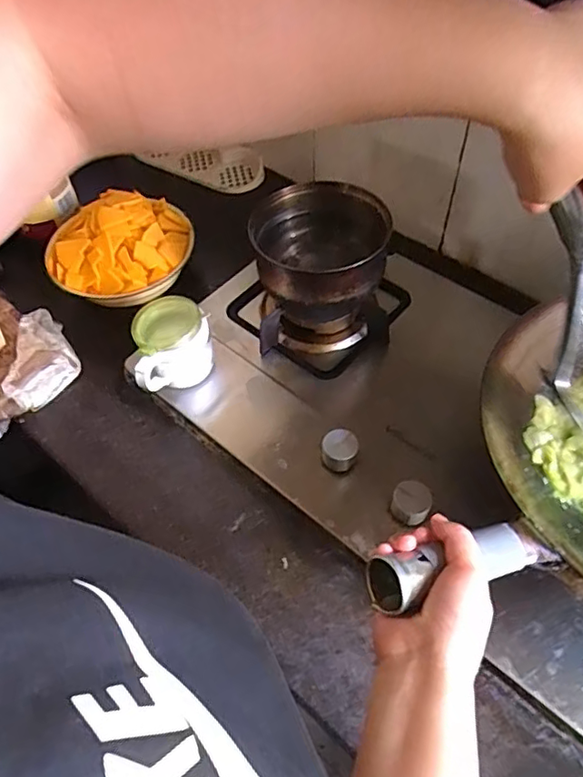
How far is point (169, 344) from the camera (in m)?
0.660
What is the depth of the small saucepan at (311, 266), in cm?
71.2
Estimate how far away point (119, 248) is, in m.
0.757
